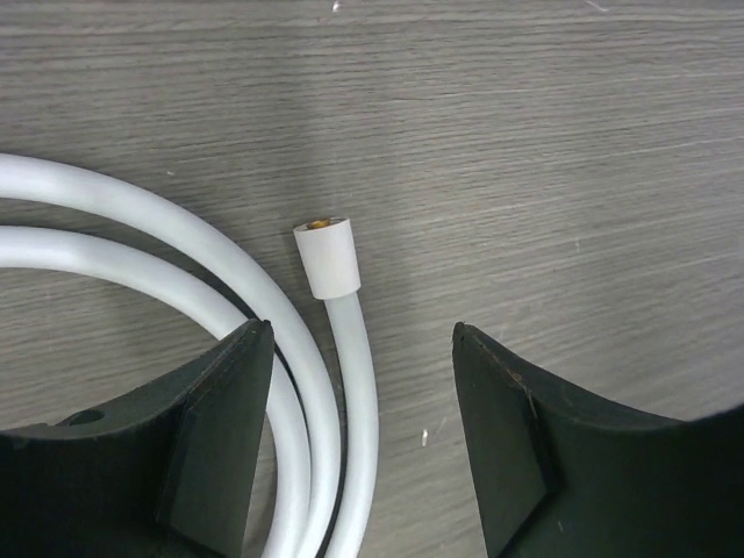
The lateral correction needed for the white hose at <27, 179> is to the left.
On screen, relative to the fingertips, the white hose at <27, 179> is higher.
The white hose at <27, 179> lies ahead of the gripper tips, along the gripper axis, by 1.4 inches.
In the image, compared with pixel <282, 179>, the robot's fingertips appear lower.
